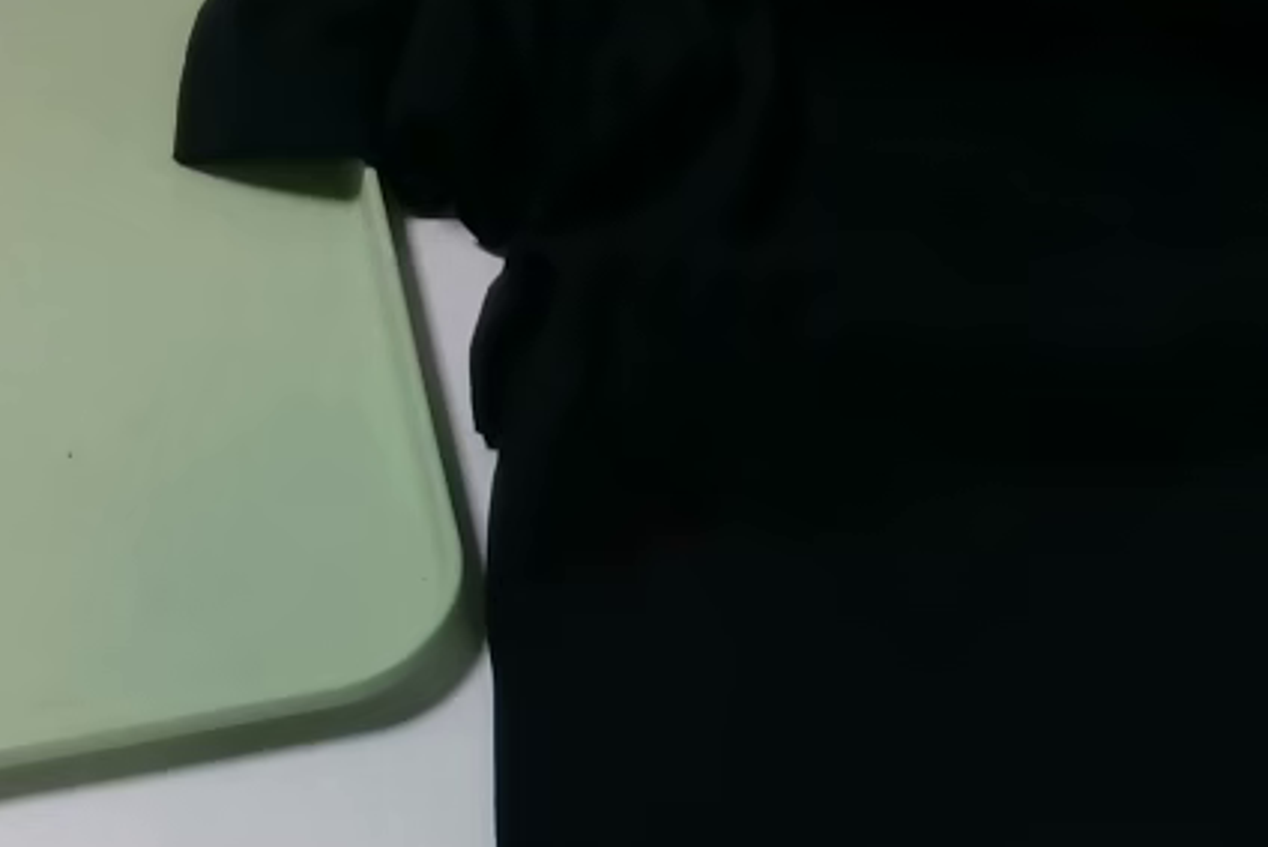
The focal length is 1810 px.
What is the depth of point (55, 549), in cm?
42.4
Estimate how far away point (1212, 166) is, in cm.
49.1
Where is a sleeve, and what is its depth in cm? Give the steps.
Pixel: (515, 106)
Opposite edges: (180, 113), (746, 113)
Apparent size = 746 - 180 = 566 px
Physical size ≈ 15.1 cm
Depth = focal length × physical size / apparent size = 1810 × 15.1 / 566 = 48.3 cm
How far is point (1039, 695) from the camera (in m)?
0.41
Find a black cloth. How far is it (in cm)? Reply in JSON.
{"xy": [1042, 399], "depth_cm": 44.7}
